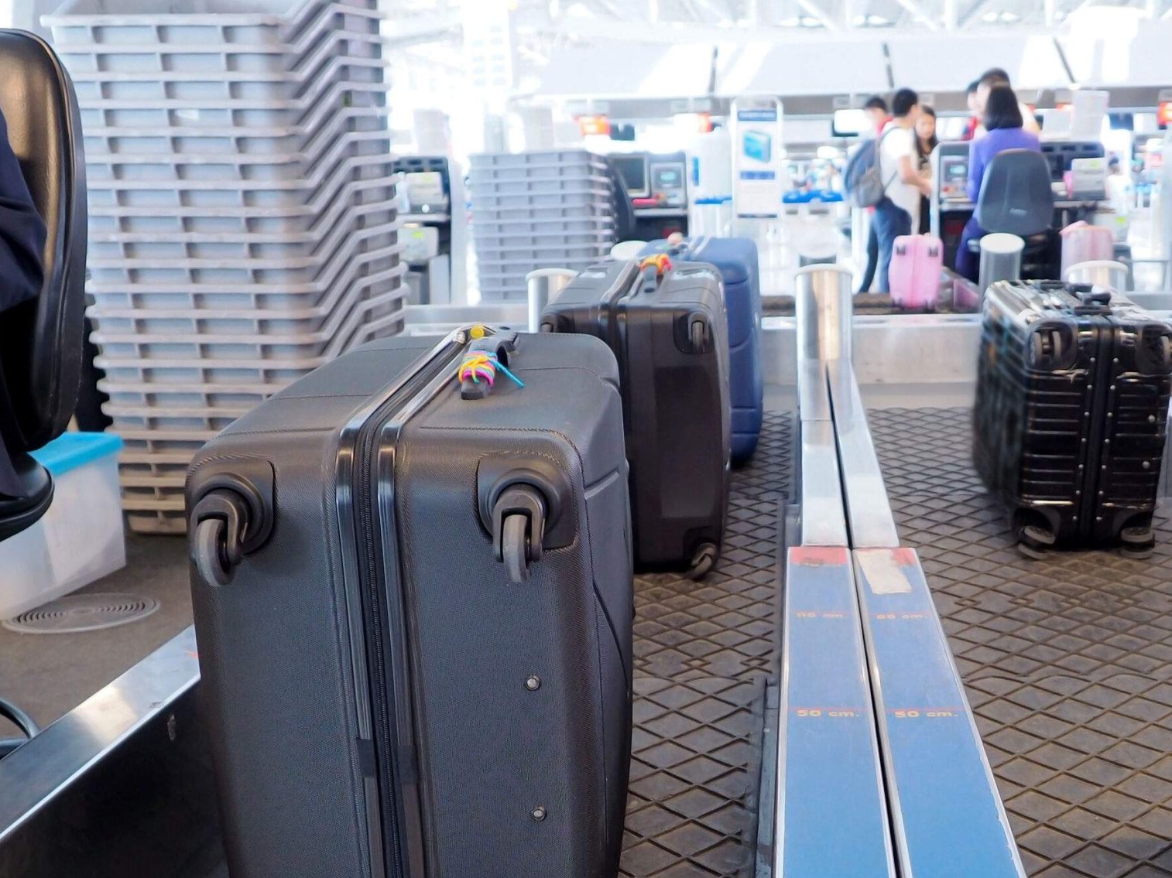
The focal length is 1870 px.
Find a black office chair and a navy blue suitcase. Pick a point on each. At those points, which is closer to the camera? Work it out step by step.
Black office chair: at (27, 326), depth ≈ 190.1 cm
Navy blue suitcase: at (741, 333), depth ≈ 319.0 cm
Compare the depths: 190.1 < 319.0
Answer: black office chair
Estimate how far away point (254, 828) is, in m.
1.450
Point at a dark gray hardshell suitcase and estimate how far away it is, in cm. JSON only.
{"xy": [419, 674], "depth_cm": 141.3}
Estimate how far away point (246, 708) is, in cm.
141.9
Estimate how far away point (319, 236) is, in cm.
343.7
